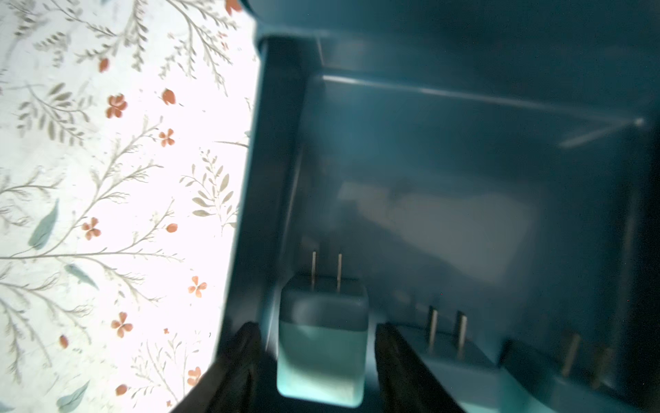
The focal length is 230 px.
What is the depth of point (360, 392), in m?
0.100
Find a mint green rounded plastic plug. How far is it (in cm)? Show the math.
Pixel: (321, 350)
Edges: (278, 326), (367, 332)
Apparent span = √((367 − 278)² + (332 − 326)²) = 89 px
Physical span ≈ 3.8 cm
Depth = focal length × physical span ÷ apparent span = 230 × 3.8 ÷ 89 = 9.8 cm
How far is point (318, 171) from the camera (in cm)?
13.2
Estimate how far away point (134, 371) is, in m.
0.142
